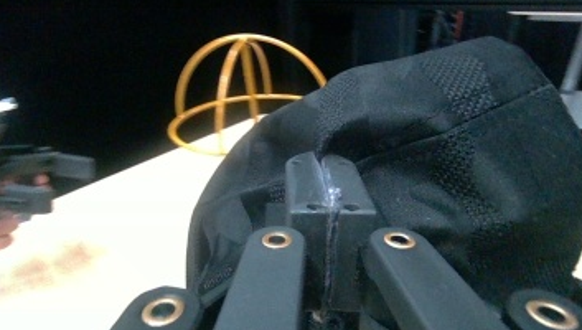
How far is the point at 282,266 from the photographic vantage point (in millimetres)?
64

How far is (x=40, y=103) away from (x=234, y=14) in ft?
2.343

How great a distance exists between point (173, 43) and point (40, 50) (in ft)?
1.262

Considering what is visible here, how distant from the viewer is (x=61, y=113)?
3.090 feet

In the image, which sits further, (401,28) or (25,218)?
(401,28)

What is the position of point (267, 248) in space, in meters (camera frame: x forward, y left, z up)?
(0.069, 0.004, -0.016)

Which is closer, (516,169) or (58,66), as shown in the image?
(516,169)

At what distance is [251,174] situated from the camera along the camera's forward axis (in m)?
0.139

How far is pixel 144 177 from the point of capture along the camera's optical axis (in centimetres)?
64.0

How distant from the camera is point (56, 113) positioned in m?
0.932

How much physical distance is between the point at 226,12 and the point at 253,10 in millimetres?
132

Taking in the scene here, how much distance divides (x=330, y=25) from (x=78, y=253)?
140.8cm

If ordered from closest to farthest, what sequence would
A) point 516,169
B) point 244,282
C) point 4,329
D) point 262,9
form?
point 244,282, point 516,169, point 4,329, point 262,9

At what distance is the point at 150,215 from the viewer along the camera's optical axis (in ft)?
1.760

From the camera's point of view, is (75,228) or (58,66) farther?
(58,66)

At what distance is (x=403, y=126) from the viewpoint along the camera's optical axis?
0.103m

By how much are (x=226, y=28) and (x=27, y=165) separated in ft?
3.419

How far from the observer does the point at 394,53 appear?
4.932 feet

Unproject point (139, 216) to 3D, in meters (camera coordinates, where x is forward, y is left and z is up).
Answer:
(0.532, 0.229, -0.078)

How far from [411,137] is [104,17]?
3.569 feet

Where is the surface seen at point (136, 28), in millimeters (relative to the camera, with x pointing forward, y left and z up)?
(1035, 453, 398)

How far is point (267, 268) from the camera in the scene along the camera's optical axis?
0.063 metres

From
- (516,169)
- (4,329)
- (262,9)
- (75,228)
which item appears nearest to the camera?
(516,169)
